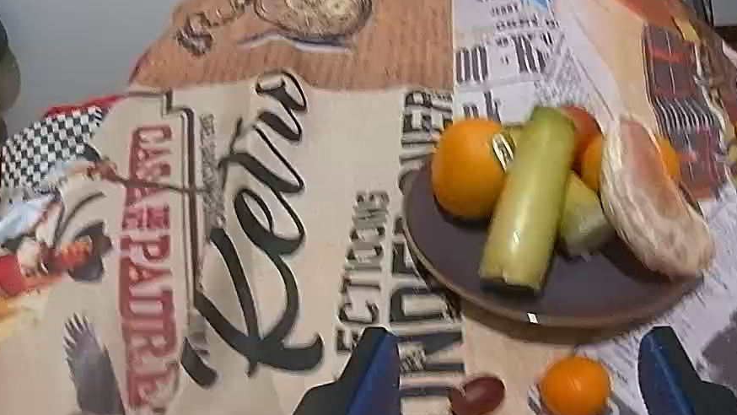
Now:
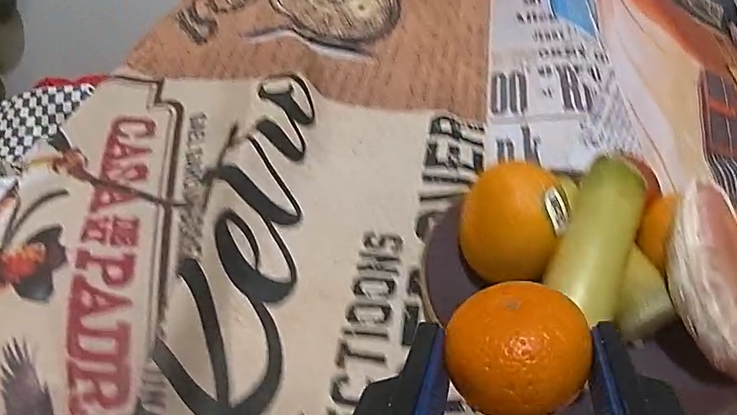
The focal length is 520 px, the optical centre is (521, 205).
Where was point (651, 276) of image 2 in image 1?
[588, 197]
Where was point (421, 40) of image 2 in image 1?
[391, 28]
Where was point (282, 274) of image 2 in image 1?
[292, 232]
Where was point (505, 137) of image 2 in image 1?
[470, 103]
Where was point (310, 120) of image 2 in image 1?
[302, 107]
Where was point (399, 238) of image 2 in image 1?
[385, 193]
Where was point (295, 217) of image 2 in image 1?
[298, 186]
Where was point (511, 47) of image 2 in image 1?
[472, 24]
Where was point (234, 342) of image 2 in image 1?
[259, 289]
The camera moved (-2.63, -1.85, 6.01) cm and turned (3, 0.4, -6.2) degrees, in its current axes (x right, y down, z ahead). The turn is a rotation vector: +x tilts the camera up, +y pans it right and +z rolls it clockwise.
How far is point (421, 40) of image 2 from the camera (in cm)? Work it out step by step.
In image 1: (391, 28)
Lens distortion: too large to triangulate
Estimated depth ≈ 44.5 cm
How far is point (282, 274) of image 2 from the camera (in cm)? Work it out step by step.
In image 1: (292, 232)
Lens distortion: too large to triangulate
Estimated depth ≈ 25.4 cm
